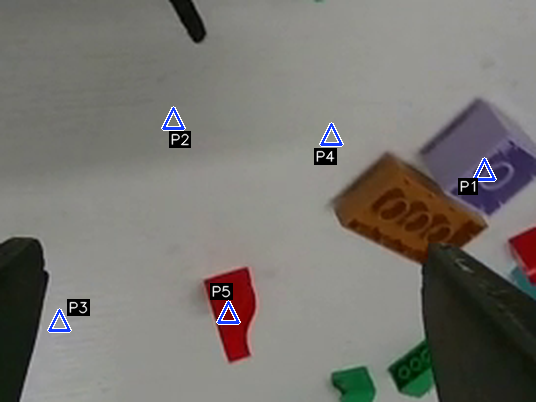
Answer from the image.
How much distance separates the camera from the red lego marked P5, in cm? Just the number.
30.9
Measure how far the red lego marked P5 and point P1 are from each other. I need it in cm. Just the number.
11.3
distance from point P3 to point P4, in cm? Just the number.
13.3
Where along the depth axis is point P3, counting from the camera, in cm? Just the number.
31.1
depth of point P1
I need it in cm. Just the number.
28.5
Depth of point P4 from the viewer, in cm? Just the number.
27.8
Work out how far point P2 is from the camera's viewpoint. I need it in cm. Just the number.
25.1
